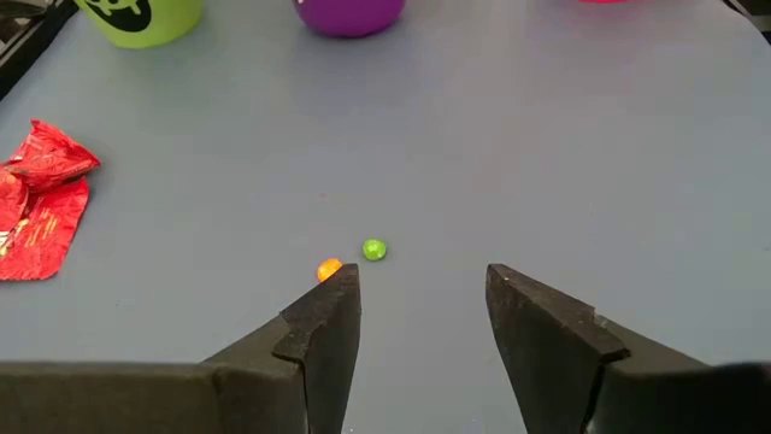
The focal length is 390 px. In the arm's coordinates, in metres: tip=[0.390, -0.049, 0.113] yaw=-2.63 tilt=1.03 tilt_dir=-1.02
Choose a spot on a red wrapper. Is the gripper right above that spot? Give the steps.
Red wrapper: at (43, 199)
Going straight down, the gripper lands at: (423, 399)
Error right in the image ~ -0.279 m
Error up in the image ~ 0.141 m
Image right, in the arm's axes = (cos(yaw), sin(yaw)) = (cos(-2.63), sin(-2.63)) = (-0.872, -0.490)
Image up, in the arm's axes = (-sin(yaw), cos(yaw)) = (0.490, -0.872)
Move = error right * image right + error up * image up = -0.279 * (-0.872, -0.490) + 0.141 * (0.490, -0.872) = (0.312, 0.014) m
New position = tip + move = (0.390, -0.049) + (0.312, 0.014) = (0.702, -0.035) m
Length of the move = sqrt(0.312**2 + 0.014**2) = 0.312 m
Lined up (within 0.02 m)? 0.312 >= 0.02, so no
